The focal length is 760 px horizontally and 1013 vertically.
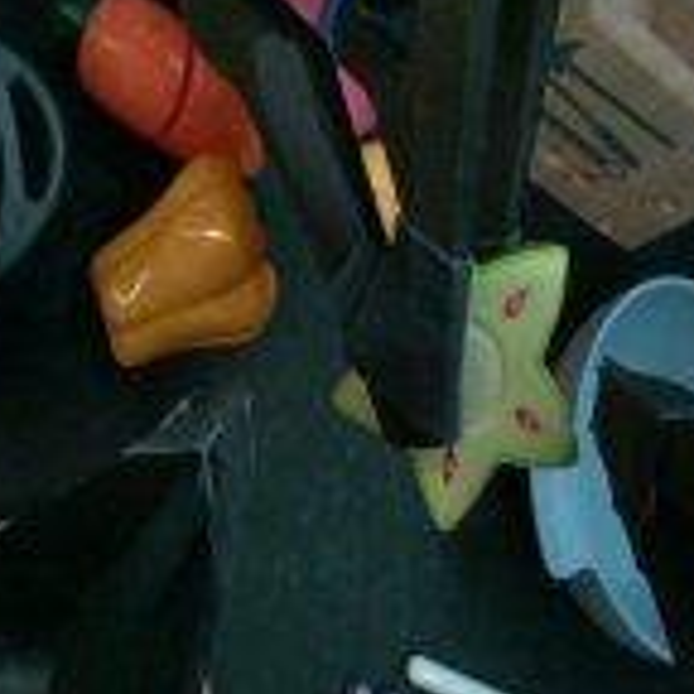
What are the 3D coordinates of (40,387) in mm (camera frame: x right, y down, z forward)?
(-103, 10, 261)

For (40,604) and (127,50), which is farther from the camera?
(127,50)

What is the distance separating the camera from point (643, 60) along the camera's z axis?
0.970 ft

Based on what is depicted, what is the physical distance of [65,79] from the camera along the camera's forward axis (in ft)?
0.923

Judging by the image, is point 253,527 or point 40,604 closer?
point 40,604

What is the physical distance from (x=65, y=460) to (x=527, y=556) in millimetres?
198

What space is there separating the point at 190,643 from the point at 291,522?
17.7 cm

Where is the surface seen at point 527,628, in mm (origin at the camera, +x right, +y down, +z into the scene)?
(80, 93, 331)

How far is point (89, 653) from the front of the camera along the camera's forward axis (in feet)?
0.266

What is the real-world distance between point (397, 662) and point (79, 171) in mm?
185

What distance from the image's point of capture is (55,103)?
0.278 metres

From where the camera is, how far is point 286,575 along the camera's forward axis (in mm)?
288

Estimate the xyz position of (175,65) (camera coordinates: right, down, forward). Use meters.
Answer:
(-0.060, -0.075, 0.268)

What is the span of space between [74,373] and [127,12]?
3.77 inches

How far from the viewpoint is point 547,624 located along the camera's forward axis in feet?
1.103

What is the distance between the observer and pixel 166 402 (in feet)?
0.912

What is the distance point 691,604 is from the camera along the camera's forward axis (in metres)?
0.114

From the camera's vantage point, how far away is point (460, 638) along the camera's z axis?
0.315m

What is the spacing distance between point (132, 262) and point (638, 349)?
0.245m

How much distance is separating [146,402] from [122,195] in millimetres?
59
